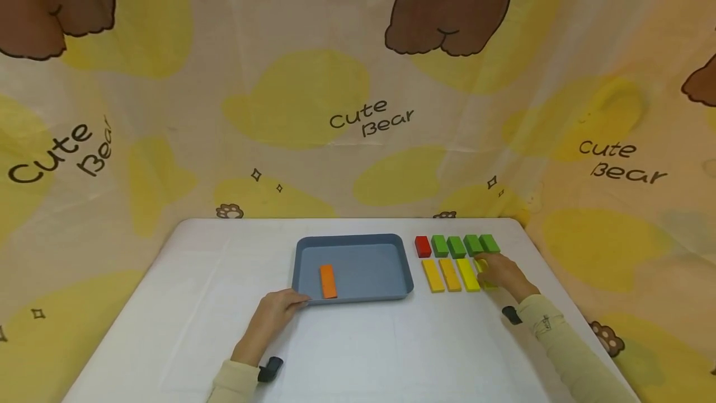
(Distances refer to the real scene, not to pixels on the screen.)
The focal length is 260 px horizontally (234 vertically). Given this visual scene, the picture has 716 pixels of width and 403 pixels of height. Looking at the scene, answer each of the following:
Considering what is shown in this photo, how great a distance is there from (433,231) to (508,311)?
27.6 cm

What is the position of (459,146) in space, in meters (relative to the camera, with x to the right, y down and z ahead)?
(0.238, -0.146, 0.642)

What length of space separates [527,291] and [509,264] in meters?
0.085

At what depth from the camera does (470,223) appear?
2.632ft

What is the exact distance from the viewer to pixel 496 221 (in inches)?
31.98

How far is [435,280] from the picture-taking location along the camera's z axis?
640mm

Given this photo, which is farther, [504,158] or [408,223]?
[408,223]

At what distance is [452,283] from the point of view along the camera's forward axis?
0.636 m

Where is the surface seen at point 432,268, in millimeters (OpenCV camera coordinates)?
(178, 189, 666)

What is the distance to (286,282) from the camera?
0.633 meters

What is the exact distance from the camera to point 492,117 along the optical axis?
0.599 metres

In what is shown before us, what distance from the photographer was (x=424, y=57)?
49.3cm

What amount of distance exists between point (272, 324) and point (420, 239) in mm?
425

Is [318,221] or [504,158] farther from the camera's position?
[318,221]

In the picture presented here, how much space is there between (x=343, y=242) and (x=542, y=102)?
593 mm

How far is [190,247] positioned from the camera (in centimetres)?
68.0

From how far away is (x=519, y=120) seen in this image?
615 mm

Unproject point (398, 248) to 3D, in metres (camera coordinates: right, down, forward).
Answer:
(0.098, 0.141, 0.715)

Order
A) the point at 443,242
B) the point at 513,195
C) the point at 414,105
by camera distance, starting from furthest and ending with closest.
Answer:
the point at 513,195, the point at 443,242, the point at 414,105

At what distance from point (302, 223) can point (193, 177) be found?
0.993 feet

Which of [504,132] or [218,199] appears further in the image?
[218,199]

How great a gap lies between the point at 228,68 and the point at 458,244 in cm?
68.4

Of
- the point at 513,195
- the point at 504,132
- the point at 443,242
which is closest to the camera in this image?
the point at 504,132
